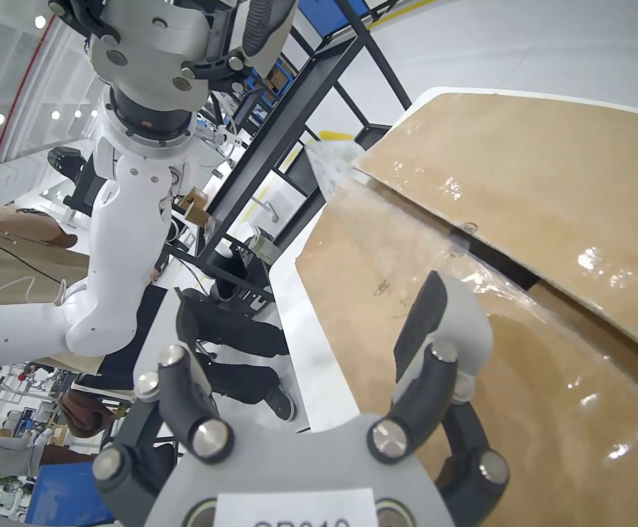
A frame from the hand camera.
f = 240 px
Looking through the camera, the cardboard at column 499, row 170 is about 0.143 m away.
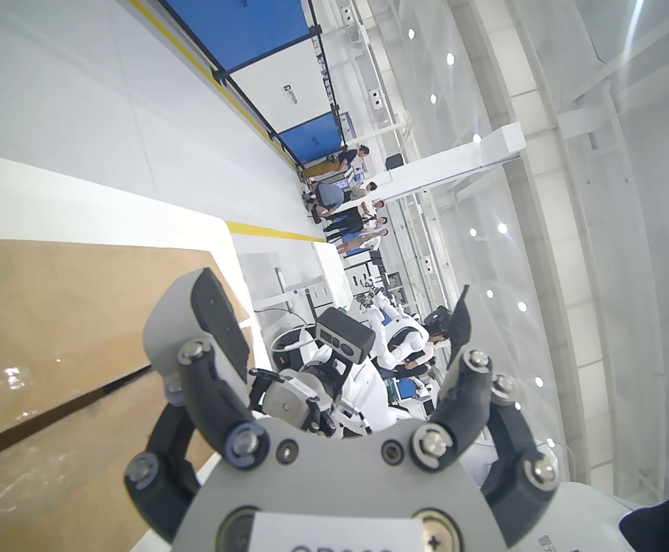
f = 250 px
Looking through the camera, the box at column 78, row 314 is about 0.169 m away.
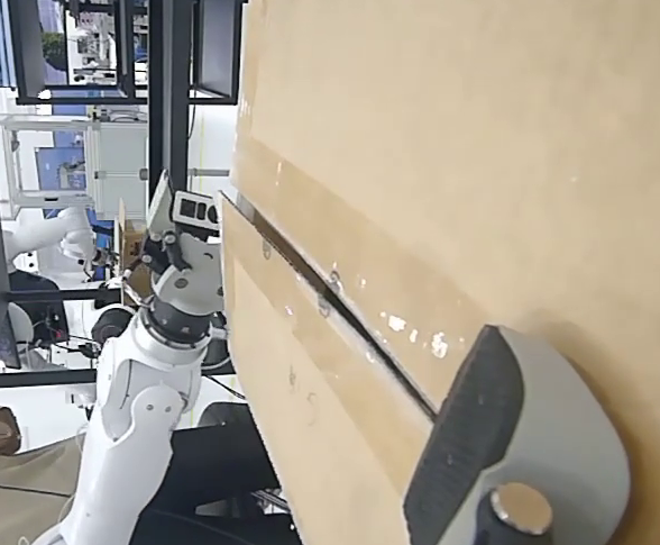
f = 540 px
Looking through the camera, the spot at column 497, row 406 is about 0.089 m away.
